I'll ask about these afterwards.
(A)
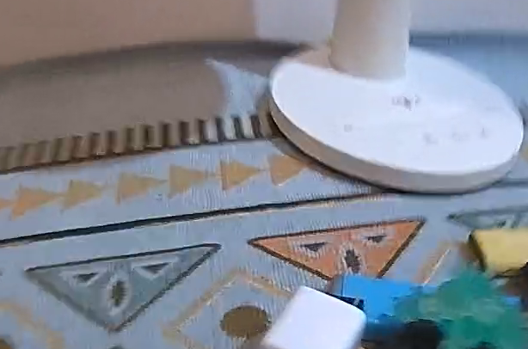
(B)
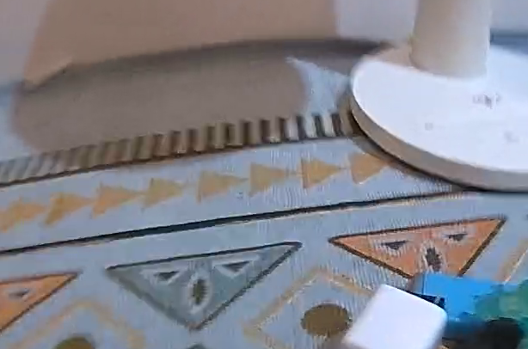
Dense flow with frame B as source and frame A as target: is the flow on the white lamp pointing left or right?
left

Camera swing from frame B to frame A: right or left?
right

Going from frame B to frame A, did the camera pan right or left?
right

